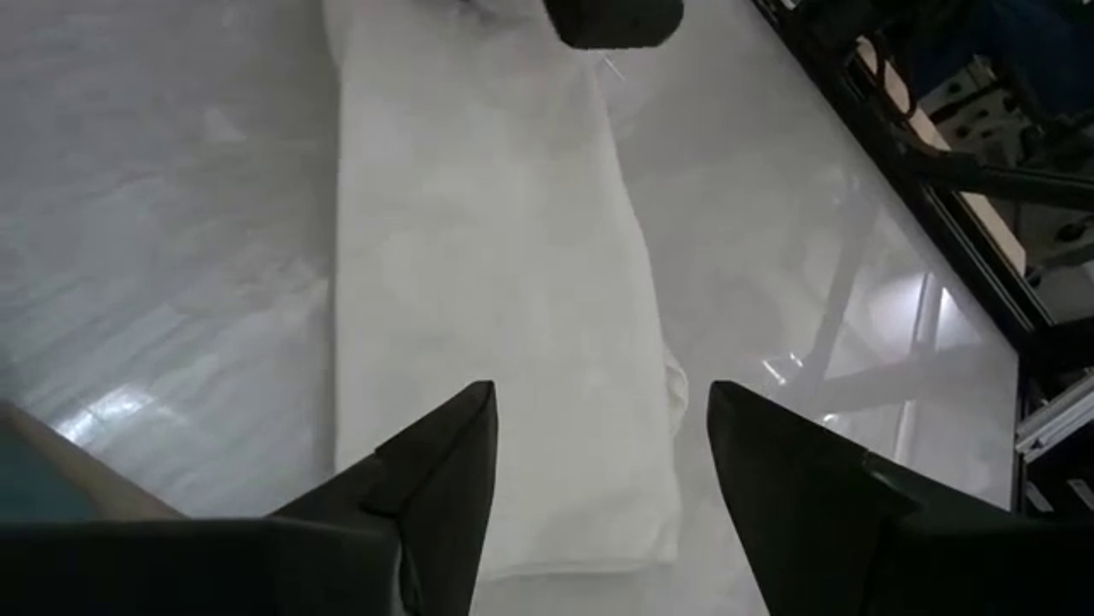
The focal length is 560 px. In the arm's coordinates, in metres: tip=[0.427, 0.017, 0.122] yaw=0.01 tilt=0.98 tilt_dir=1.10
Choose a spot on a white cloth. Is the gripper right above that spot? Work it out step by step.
White cloth: pixel (496, 283)
Spot straight below the gripper: (396, 494)
Error right in the picture ≈ 0.029 m
Error up in the picture ≈ 0.090 m
Picture right, in the arm's axes = (cos(yaw), sin(yaw)) = (cos(0.01), sin(0.01)) = (1.000, 0.010)
Picture up, in the arm's axes = (-sin(yaw), cos(yaw)) = (-0.010, 1.000)
Move = error right × picture right + error up × picture up = 0.029 × (1.000, 0.010) + 0.090 × (-0.010, 1.000) = (0.028, 0.090) m
Target = tip + move = (0.427, 0.017) + (0.028, 0.090) = (0.455, 0.107) m
Length of the move = √(0.028² + 0.090²) = 0.094 m
Lined up (within 0.02 m)? 0.094 ≥ 0.02, so no
